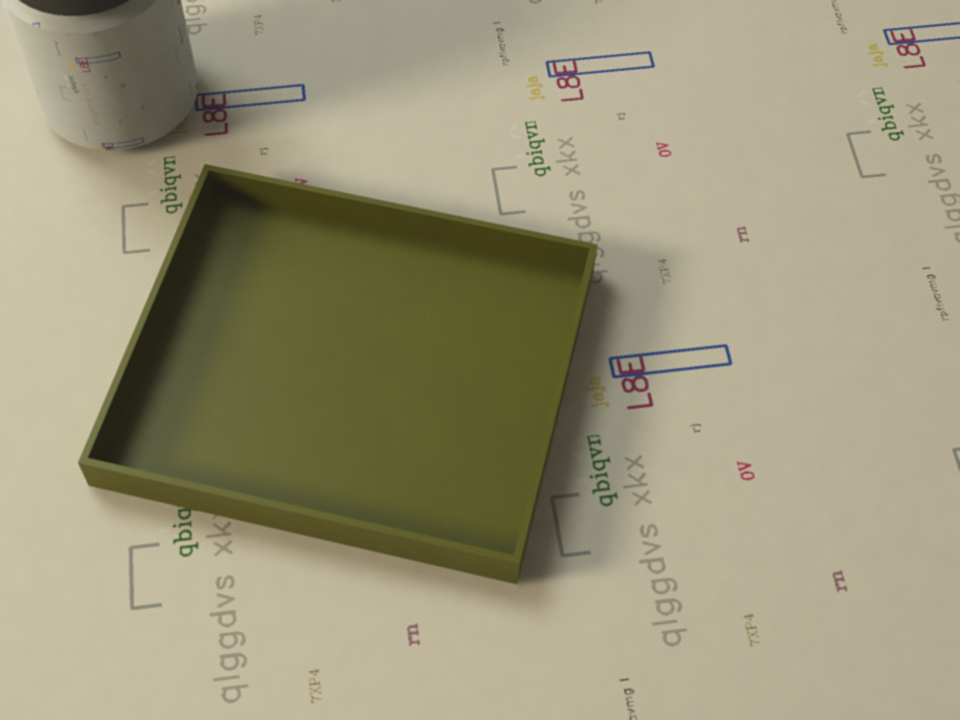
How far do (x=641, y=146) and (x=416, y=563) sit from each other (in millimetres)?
234

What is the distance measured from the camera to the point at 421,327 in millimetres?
649

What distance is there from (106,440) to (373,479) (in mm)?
109

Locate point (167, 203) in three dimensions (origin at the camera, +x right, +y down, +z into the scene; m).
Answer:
(-0.142, -0.071, 0.685)

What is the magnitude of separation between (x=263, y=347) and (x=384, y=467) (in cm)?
7.8

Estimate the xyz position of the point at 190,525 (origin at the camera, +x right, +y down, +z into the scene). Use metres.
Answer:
(-0.116, 0.066, 0.603)

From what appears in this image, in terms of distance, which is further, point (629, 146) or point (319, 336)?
point (629, 146)

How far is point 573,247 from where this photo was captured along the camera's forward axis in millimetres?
653

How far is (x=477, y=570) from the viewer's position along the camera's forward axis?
1.935ft

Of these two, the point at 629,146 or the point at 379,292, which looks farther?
the point at 629,146

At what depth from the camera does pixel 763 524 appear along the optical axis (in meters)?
0.607

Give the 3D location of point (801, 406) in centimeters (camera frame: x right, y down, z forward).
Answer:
(13.5, 2.0, 63.6)

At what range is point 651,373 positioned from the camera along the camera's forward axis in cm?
64.3

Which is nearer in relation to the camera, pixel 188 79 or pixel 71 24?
pixel 71 24

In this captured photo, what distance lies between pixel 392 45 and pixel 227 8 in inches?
3.36

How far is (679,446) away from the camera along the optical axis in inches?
24.61

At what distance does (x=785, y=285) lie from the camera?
0.667 m

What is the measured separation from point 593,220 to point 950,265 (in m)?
0.160

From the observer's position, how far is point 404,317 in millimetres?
652

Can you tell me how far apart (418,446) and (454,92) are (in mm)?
193

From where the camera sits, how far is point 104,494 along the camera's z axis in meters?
0.610
